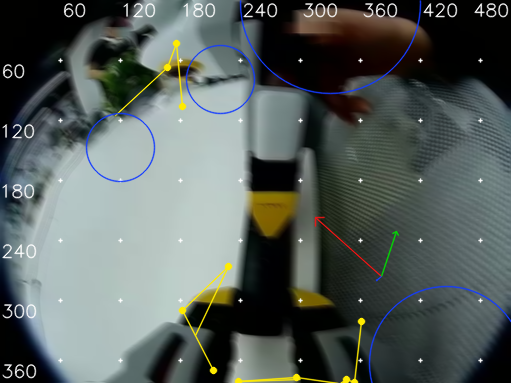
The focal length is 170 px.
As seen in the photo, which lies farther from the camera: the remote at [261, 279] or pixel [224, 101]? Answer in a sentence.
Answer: Pixel [224, 101] lies farther out.
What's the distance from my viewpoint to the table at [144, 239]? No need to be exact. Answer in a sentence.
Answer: I'd estimate 14 centimetres.
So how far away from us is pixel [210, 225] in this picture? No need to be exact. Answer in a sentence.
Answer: It's roughly 15 centimetres from the lens.
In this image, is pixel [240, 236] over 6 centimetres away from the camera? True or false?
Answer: True.
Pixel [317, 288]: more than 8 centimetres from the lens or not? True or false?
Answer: True.
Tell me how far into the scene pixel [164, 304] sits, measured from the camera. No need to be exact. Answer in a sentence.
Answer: It's about 11 centimetres away.
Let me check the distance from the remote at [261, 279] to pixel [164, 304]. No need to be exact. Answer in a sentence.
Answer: It's about 9 centimetres.
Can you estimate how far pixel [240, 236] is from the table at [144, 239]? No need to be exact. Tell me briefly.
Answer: Around 11 centimetres, point to point.
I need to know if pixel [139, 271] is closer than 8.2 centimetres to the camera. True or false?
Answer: False.
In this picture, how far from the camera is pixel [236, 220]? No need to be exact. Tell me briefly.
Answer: Looks like 16 centimetres.
